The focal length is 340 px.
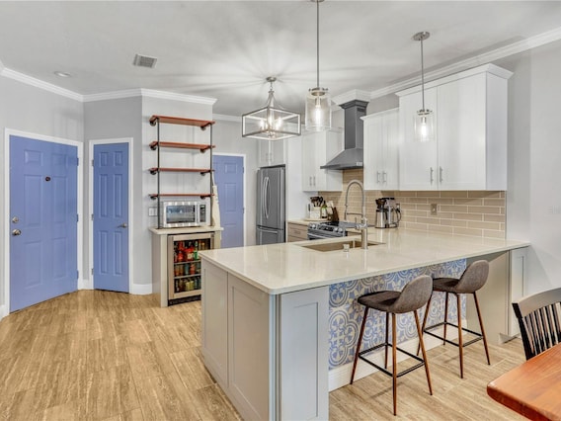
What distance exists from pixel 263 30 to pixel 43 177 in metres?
3.19

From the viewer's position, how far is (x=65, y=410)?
2.05 metres

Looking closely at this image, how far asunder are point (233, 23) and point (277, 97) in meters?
2.03

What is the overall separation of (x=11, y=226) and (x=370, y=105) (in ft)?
15.0

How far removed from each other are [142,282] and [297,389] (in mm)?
3338

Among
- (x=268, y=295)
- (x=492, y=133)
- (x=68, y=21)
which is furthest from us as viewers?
(x=492, y=133)

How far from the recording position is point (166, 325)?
3.44 meters

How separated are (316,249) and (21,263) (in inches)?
133

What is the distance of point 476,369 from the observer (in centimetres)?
264

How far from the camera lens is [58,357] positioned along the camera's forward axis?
2716 millimetres

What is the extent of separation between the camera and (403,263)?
7.27 feet

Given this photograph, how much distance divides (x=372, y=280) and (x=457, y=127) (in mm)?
1798

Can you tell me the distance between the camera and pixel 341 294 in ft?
7.74

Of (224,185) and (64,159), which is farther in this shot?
(224,185)

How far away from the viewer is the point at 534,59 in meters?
3.10

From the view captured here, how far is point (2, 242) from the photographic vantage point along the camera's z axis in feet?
11.7

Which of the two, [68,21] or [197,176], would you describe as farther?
[197,176]

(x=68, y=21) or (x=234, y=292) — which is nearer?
(x=234, y=292)

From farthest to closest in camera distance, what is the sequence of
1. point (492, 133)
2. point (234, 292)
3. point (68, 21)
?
point (492, 133), point (68, 21), point (234, 292)

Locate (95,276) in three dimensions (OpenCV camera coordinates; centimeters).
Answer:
(-256, 91, 462)

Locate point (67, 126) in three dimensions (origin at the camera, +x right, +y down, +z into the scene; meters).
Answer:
(-2.77, -1.10, 4.34)

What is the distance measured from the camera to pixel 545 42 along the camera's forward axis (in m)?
3.01

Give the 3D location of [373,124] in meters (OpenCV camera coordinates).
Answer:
(1.14, -1.06, 4.23)
